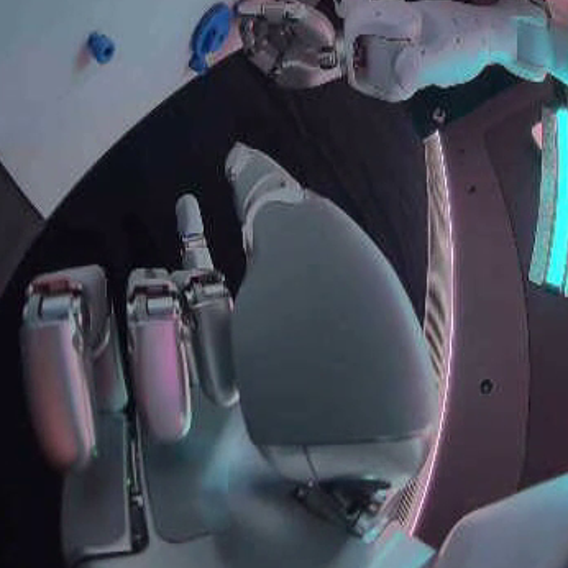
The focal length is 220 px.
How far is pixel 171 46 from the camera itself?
150 millimetres

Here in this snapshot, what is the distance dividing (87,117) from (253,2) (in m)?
0.243

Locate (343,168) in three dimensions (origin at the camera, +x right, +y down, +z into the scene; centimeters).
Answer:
(31.0, -45.0, 101.8)

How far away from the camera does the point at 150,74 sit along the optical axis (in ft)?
0.503

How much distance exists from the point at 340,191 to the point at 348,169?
0.153 metres

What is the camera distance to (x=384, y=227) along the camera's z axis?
3.915 feet

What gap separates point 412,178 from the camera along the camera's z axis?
1.621 m

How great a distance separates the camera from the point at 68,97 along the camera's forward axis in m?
0.074

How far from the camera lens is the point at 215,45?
0.192 metres

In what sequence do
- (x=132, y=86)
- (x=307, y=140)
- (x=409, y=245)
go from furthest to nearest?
(x=409, y=245)
(x=307, y=140)
(x=132, y=86)

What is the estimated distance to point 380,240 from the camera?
1125 millimetres

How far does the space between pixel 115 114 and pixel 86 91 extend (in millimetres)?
70

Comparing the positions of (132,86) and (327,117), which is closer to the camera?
(132,86)

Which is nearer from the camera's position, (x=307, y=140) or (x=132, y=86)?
(x=132, y=86)

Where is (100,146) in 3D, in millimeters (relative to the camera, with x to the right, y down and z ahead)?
(-191, -112, 158)

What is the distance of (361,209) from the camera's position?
1067mm

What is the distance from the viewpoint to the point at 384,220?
1201mm

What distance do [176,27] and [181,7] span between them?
0.066ft

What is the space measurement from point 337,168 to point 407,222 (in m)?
0.762

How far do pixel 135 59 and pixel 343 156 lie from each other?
1.080 metres

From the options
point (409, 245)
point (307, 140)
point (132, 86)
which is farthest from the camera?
point (409, 245)

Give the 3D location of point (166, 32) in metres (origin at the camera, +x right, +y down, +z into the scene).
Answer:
(-0.101, -0.184, 0.125)
